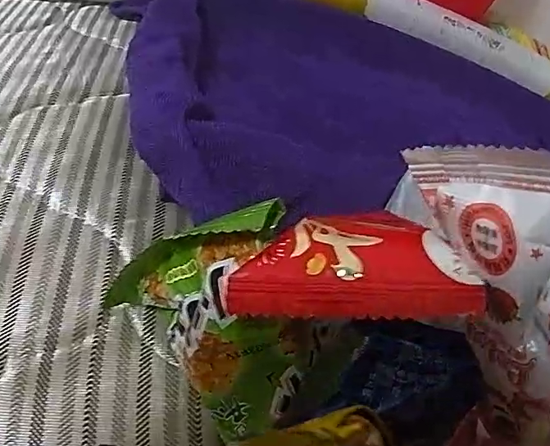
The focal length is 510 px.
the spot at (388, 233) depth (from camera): 0.115 m
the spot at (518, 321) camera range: 0.092 m
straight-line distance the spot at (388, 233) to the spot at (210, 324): 0.050 m
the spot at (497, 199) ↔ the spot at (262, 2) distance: 0.289 m
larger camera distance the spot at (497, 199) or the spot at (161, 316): the spot at (161, 316)
